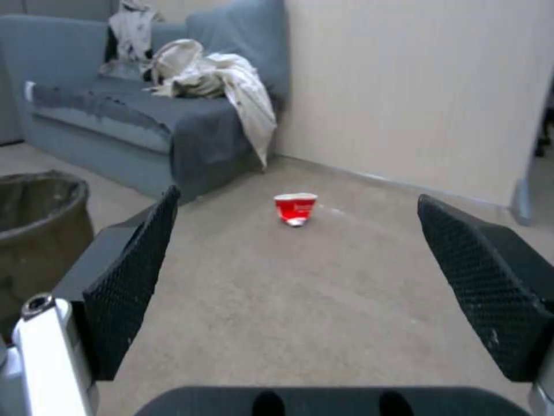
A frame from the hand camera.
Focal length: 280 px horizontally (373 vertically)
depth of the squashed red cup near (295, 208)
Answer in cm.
103.8 centimetres.

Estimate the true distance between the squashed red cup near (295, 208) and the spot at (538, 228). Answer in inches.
37.1 inches.

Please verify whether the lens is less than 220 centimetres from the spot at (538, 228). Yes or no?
Yes.

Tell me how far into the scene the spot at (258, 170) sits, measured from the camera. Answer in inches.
58.7 inches.

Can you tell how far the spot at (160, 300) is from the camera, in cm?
72.6 centimetres.

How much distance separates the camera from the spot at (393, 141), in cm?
137.5 centimetres.

